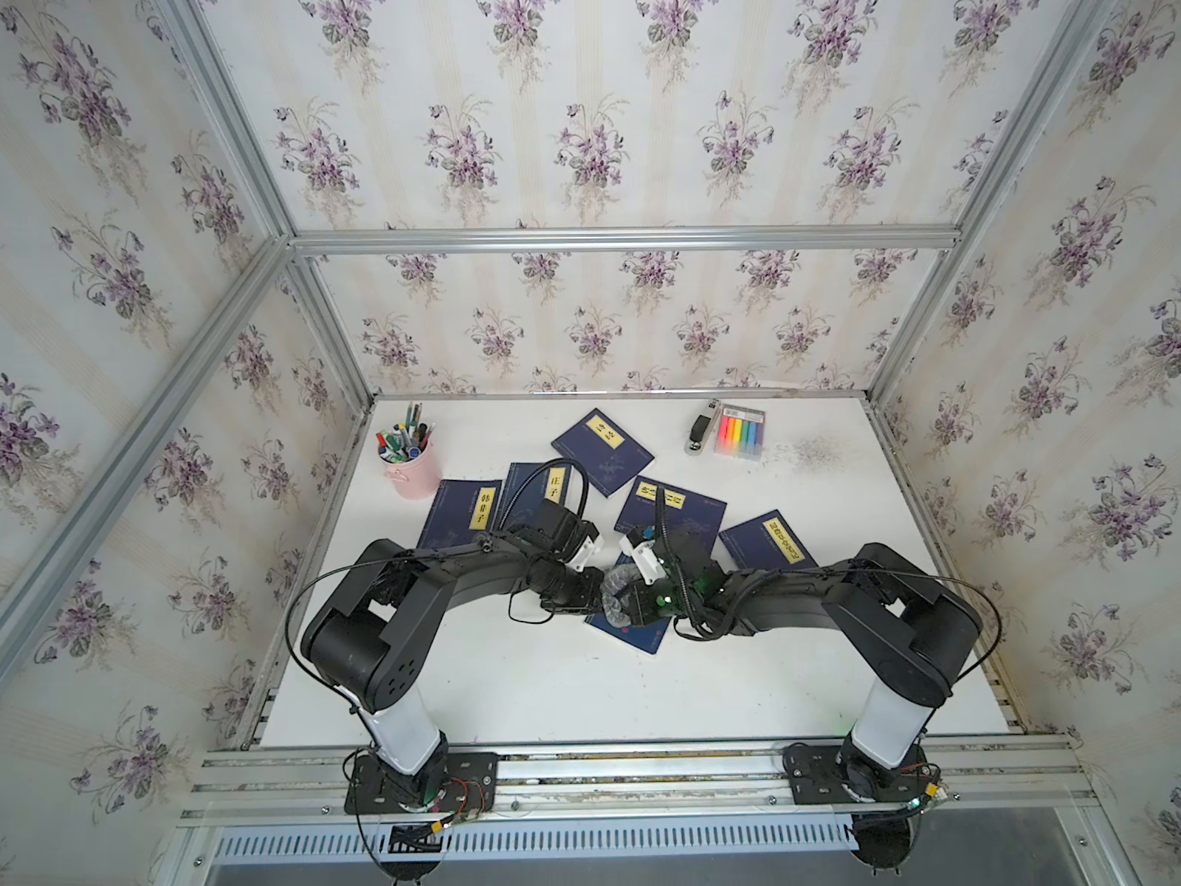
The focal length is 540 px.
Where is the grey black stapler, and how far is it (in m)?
(700, 434), 1.113 m
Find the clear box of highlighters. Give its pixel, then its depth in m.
(740, 431), 1.158 m
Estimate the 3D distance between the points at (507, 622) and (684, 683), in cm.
29.3
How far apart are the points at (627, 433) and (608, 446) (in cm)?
4.8
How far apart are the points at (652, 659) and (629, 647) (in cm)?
4.0
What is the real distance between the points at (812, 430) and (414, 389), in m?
0.909
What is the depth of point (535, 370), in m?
1.234
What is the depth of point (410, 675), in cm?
49.4
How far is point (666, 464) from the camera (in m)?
1.110
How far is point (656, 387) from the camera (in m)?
1.280
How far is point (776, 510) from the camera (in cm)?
102.9
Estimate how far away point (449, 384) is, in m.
1.256
